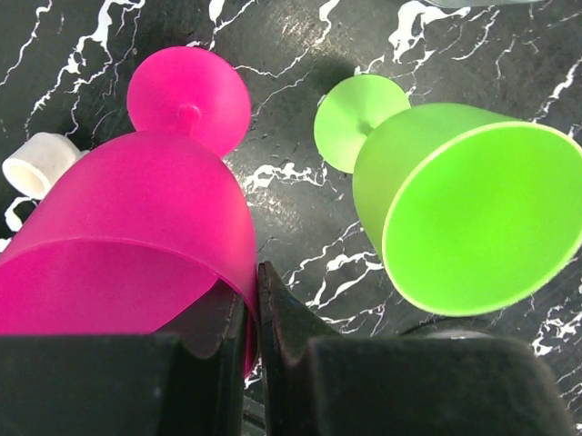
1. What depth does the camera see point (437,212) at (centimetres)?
20.7
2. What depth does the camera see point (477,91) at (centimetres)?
30.4
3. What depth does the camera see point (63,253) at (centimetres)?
13.7
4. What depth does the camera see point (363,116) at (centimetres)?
29.5
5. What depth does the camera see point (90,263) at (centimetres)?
14.5
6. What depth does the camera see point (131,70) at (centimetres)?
26.4
